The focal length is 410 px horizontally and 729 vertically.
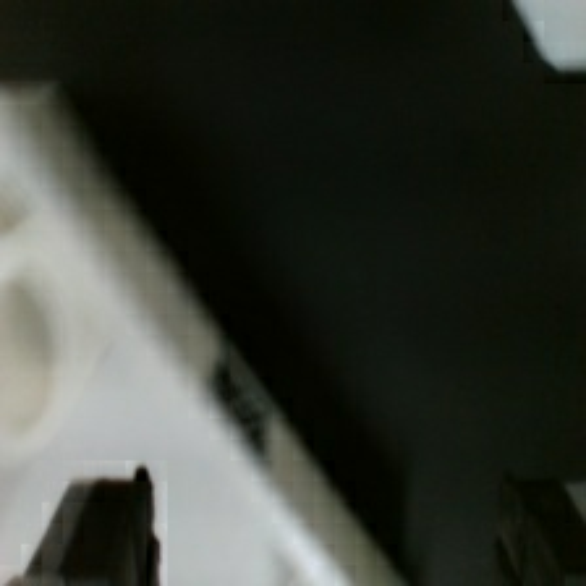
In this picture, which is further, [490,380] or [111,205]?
[490,380]

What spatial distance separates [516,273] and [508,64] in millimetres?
42

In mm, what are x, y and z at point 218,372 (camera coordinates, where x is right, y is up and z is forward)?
(-26, -16, 138)

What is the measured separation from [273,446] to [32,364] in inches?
3.22

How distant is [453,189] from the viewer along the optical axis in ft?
0.472

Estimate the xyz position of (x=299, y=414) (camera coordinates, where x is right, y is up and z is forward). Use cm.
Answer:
(0.1, -2.6, 15.0)

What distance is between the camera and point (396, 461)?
6.10 inches

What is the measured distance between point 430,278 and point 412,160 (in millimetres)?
25

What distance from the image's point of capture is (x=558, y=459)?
163 millimetres

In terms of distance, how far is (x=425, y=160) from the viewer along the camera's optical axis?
0.142 metres

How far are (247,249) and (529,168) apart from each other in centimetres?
10.0

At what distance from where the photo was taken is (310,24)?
133mm

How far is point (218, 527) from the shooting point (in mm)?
153

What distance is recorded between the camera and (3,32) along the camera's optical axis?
0.125 metres

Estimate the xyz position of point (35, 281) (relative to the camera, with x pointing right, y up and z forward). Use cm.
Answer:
(-8.5, 0.1, 13.4)

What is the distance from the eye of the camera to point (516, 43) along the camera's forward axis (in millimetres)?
138

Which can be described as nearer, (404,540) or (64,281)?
(64,281)

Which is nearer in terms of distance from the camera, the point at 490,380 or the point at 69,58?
the point at 69,58

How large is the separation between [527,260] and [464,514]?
59 mm

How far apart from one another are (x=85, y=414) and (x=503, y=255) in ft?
0.493

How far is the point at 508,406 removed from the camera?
0.157 m
